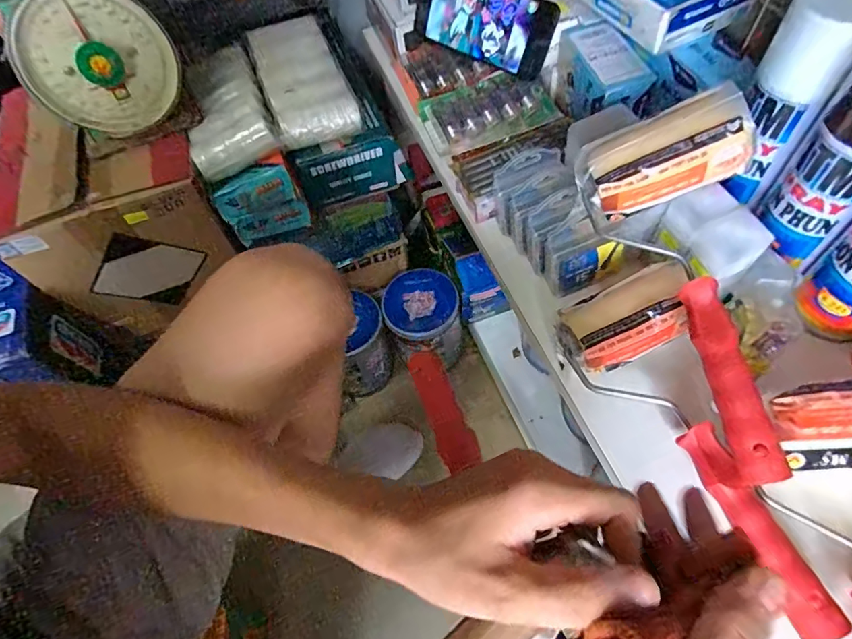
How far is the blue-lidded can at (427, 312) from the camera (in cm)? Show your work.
Opposite edges: (445, 274), (445, 368)
Real size ≈ 15.0 cm
Apparent size = 368 - 274 = 94 px
Focal length ≈ 480 px
Depth = focal length × real size / apparent size = 480 × 15.0 / 94 = 76.6 cm
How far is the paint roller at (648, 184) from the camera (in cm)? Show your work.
Opposite edges: (731, 83), (585, 366)
Real size ≈ 24.1 cm
Apparent size = √((731 - 585)² + (366 - 83)²) = 318 px
Depth = focal length × real size / apparent size = 480 × 24.1 / 318 = 36.4 cm
